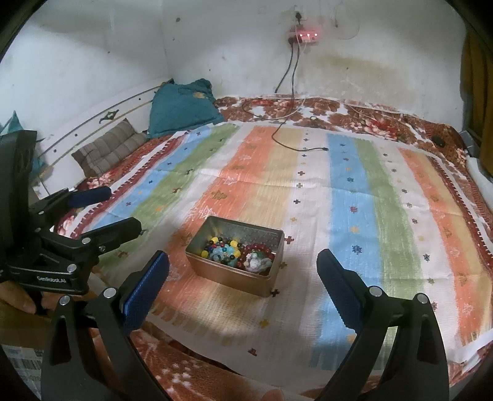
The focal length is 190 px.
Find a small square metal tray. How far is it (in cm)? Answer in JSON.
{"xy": [247, 282], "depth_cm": 25.9}
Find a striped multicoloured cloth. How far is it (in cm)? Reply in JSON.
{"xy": [385, 205], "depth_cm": 38.6}
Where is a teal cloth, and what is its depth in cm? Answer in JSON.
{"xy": [180, 107], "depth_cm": 91.2}
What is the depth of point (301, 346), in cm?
19.9
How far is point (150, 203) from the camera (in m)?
0.481
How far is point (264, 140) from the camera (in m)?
0.691
